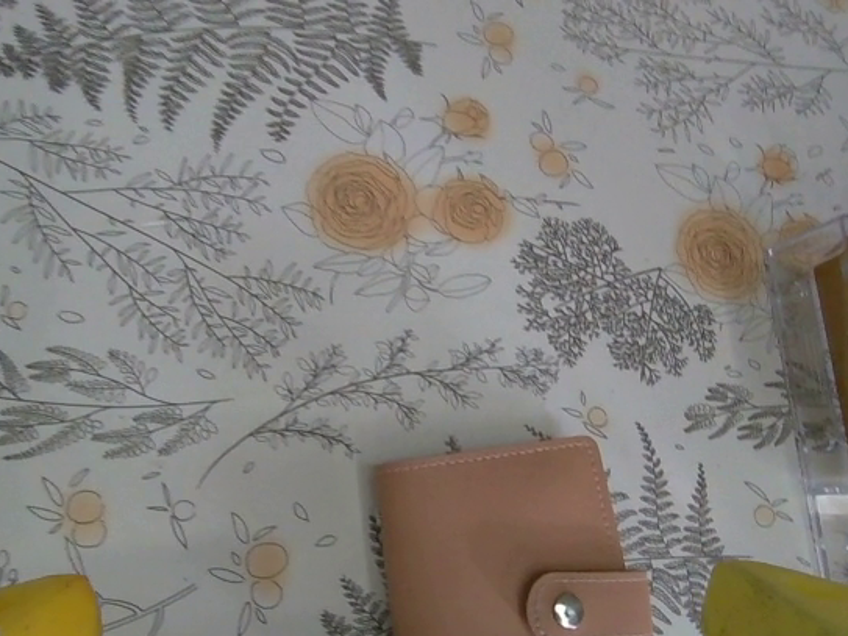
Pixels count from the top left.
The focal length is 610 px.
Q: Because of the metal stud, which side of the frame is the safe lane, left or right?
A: left
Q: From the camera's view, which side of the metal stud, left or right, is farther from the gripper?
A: right
